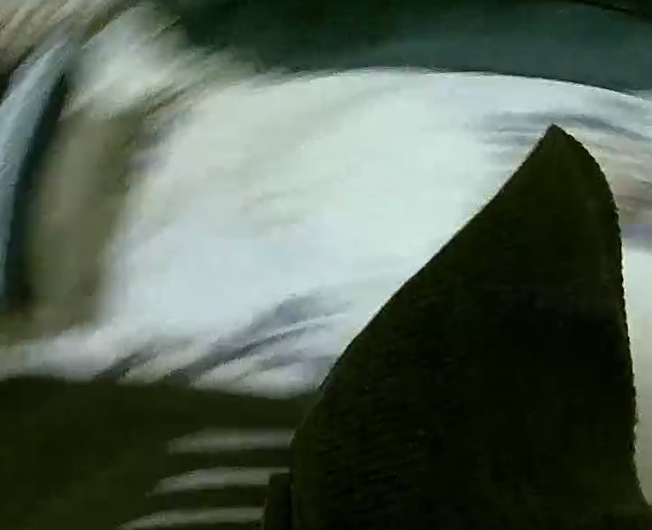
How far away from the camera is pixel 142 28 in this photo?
13.49 inches

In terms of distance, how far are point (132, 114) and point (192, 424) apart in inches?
7.23

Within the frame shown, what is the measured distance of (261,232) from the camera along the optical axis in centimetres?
21.1

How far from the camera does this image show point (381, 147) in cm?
23.7

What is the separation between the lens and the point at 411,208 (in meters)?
0.212

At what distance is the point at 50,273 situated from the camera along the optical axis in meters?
0.206

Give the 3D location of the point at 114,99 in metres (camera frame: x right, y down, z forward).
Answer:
(-0.117, -0.095, 0.285)

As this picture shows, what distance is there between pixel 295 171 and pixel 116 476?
141 millimetres

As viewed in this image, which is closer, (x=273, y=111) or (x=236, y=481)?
(x=236, y=481)

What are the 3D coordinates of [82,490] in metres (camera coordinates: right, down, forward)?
(-0.073, 0.066, 0.144)

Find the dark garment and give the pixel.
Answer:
(498, 383)

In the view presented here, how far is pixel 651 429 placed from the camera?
5.76 inches

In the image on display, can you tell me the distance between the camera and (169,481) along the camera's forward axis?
14.5 centimetres

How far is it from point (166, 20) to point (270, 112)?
153mm

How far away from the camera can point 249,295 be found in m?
0.192

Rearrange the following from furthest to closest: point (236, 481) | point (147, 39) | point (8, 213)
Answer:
point (147, 39) > point (8, 213) > point (236, 481)

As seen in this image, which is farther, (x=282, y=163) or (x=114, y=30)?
(x=114, y=30)

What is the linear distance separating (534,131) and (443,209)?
0.237 feet
